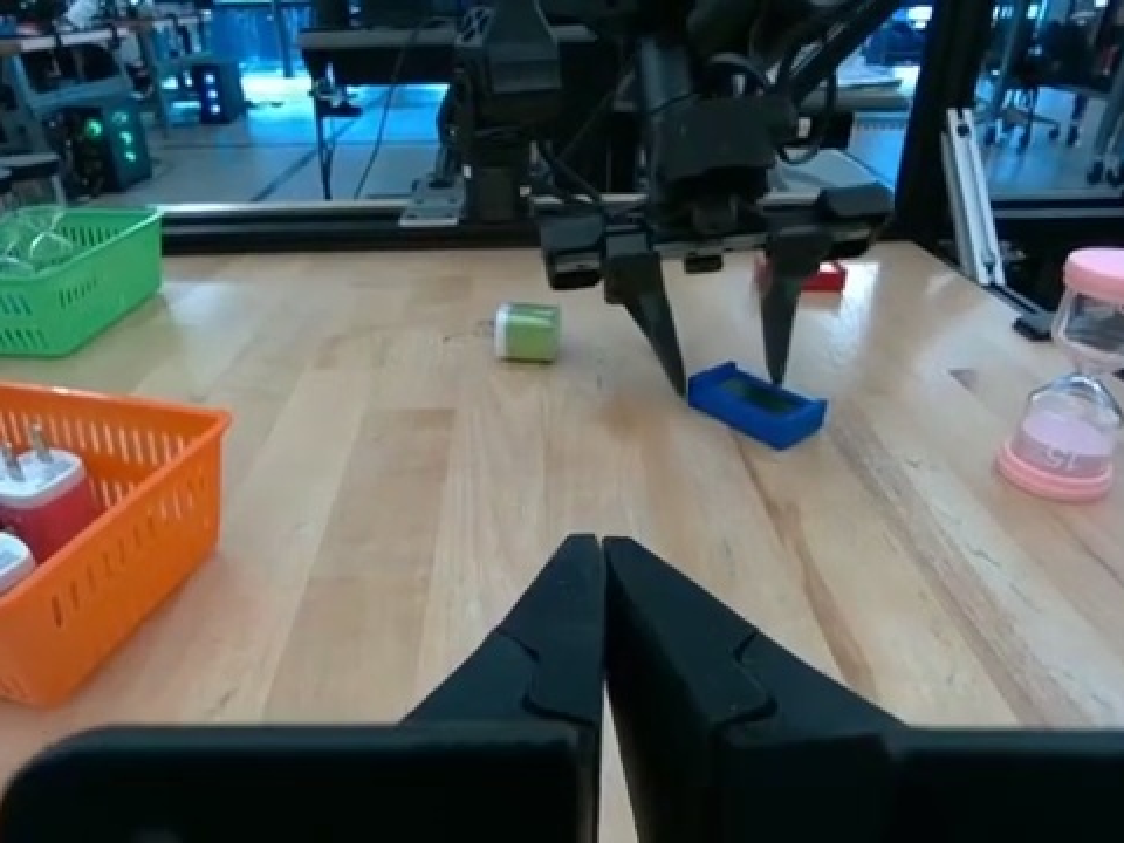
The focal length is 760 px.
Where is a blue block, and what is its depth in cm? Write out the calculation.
Position in the image: (778, 417)
Endpoints: (689, 379), (815, 430)
Size in the image = sqrt((815 - 689)^2 + (430 - 379)^2) = 136 px
Real size: about 6.7 cm
Depth = focal length * real size / size in the image = 760 * 6.7 / 136 = 37.4 cm
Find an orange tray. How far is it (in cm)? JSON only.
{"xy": [17, 647], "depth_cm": 21.5}
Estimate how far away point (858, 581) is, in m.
0.282
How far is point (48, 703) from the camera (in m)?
0.235
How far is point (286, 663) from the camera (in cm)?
25.3
